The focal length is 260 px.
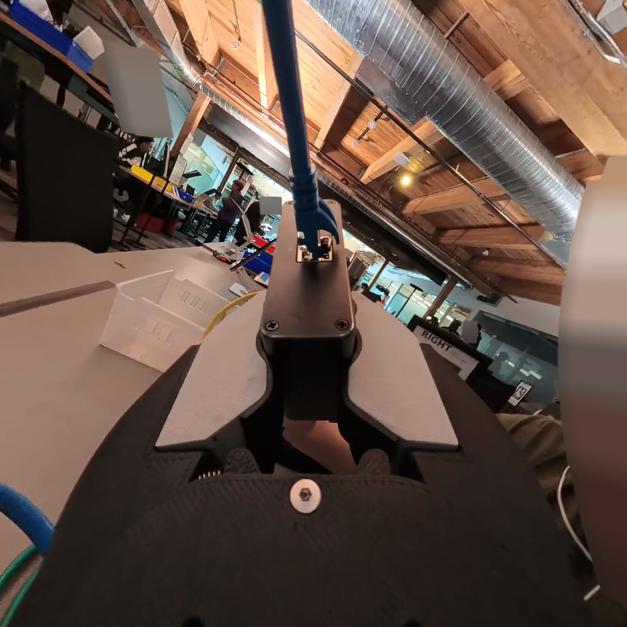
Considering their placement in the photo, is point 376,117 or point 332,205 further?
point 376,117

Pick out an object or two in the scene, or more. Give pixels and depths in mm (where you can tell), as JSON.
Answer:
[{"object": "clear plastic box", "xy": [152, 322]}, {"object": "bench", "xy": [51, 390], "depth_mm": 294}, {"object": "blue ethernet cord", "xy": [292, 119]}, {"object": "black ethernet switch", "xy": [307, 298], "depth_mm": 93}]

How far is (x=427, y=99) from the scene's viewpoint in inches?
84.30

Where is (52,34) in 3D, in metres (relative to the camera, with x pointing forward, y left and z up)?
(1.459, 1.450, 1.548)

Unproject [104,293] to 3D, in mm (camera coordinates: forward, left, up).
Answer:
(535, 425, 41)

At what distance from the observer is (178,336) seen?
1.320 ft

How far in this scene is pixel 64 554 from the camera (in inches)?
1.81

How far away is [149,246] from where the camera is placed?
363.2cm

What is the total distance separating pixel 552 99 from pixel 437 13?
1400mm

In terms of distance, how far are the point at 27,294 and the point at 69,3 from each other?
8.158 metres

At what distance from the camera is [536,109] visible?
262.3cm

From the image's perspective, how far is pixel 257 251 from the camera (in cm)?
119.6

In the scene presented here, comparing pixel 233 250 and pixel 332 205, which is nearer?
pixel 332 205

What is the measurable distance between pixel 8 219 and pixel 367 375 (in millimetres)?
3325

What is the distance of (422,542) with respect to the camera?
4.4 cm

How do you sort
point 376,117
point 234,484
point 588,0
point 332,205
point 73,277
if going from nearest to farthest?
point 234,484, point 332,205, point 73,277, point 588,0, point 376,117

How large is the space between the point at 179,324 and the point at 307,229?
359 mm

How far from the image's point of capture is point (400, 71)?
6.706 ft
